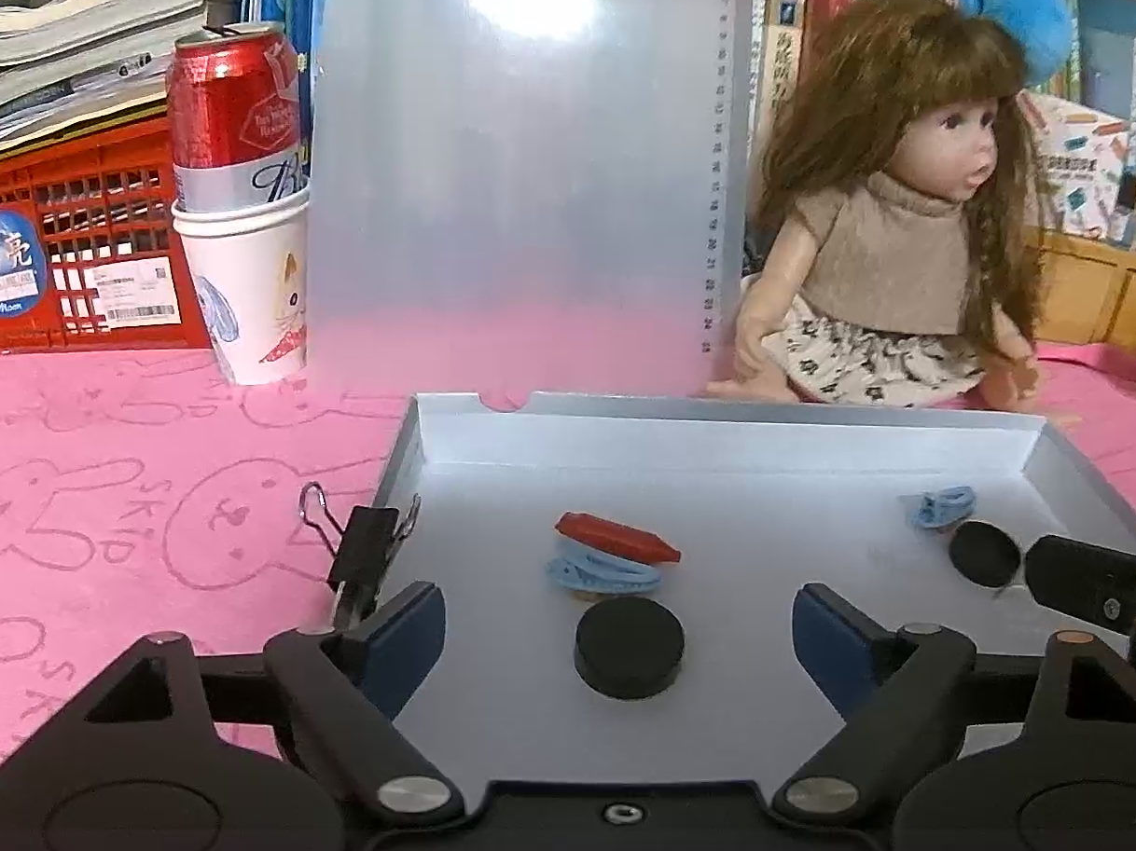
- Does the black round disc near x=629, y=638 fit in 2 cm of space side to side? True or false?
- false
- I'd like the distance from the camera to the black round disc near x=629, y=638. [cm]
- 20.5 cm
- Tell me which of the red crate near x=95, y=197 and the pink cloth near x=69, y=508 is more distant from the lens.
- the red crate
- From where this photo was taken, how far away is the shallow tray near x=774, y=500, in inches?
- 11.1 in
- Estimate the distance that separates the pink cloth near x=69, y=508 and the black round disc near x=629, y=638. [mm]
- 250 mm
